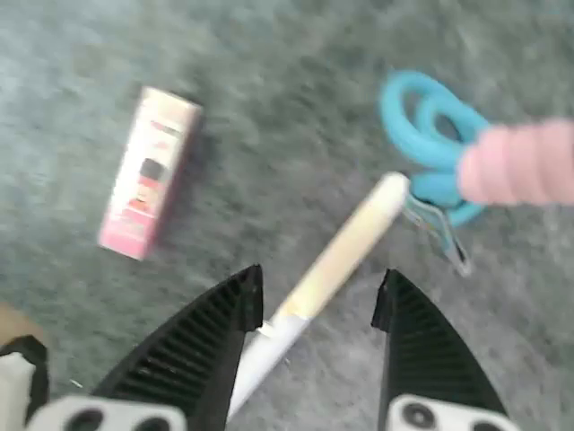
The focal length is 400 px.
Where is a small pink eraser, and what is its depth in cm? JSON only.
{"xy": [166, 118], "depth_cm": 13.4}
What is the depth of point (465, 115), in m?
0.139
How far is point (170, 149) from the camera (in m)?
0.136
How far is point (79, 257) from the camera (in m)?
0.160
